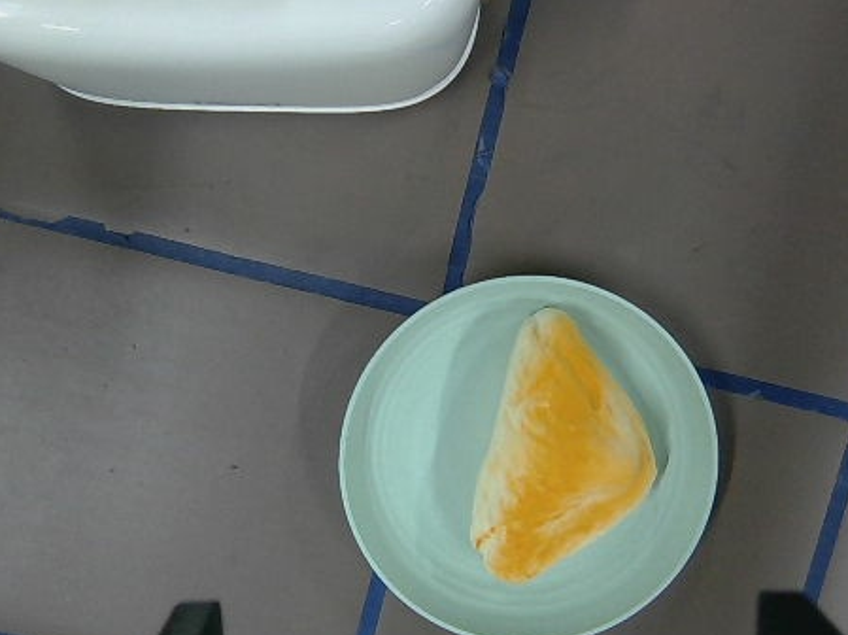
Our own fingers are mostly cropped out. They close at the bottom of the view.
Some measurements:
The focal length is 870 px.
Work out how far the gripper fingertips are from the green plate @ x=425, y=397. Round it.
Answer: About 31 cm.
